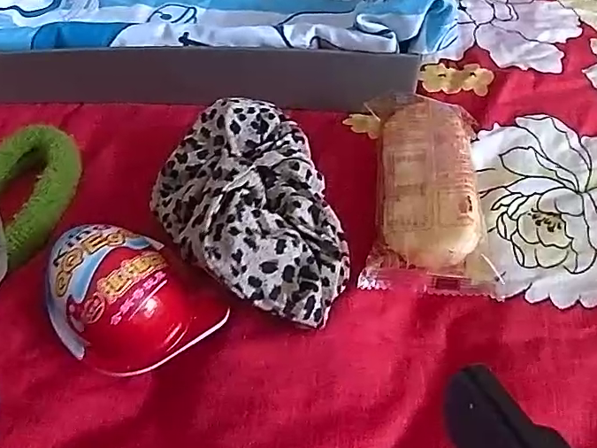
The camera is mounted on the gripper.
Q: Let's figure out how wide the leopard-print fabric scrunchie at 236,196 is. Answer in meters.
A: Approx. 0.083 m
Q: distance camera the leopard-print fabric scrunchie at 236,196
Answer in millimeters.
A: Approx. 180 mm
